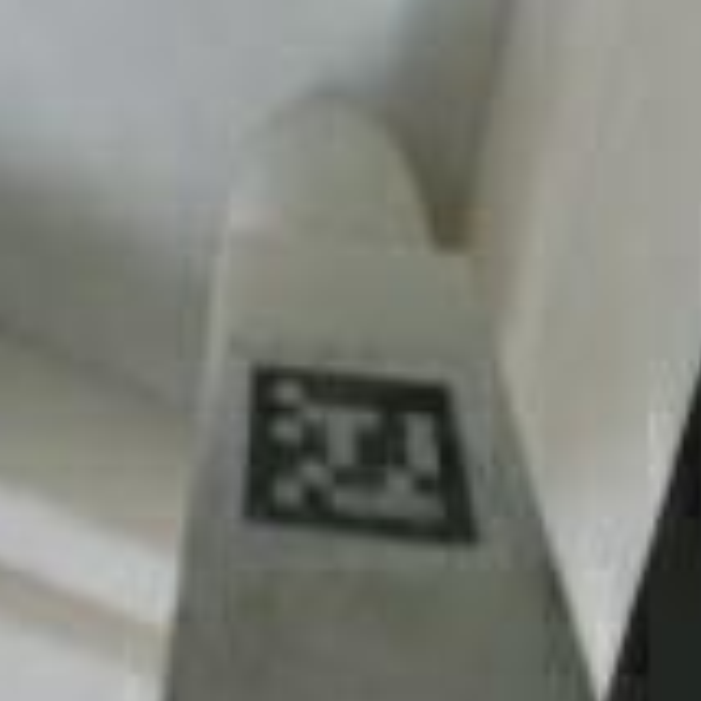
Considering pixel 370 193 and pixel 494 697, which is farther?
pixel 370 193

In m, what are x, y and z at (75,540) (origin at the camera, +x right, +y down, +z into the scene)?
(-0.037, 0.014, 0.139)

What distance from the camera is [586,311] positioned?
138mm

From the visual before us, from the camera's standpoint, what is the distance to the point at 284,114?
0.503ft

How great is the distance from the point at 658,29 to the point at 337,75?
0.153 feet

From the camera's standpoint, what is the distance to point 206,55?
0.497 feet

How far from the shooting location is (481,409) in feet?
0.339

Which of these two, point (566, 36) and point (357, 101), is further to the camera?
point (357, 101)

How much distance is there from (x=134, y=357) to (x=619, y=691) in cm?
9.1

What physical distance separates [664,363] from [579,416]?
0.012m

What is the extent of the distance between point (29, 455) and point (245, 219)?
3.5 centimetres

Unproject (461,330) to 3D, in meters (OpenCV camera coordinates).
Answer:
(0.012, -0.001, 0.114)

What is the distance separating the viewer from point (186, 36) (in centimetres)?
15.1

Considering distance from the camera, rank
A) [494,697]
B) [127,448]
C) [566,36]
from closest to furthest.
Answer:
[494,697] < [566,36] < [127,448]

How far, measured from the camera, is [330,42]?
0.153m

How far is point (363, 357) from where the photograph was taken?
0.355 feet

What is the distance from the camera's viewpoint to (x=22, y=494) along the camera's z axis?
5.39 inches

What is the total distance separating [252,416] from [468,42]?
0.069 metres

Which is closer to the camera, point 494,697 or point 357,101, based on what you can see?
point 494,697

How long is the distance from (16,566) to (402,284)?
5.9cm

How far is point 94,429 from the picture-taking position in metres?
0.151

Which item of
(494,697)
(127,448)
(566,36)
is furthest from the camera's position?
(127,448)

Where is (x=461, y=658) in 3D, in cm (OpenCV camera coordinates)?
(0.7, 1.1, 6.9)
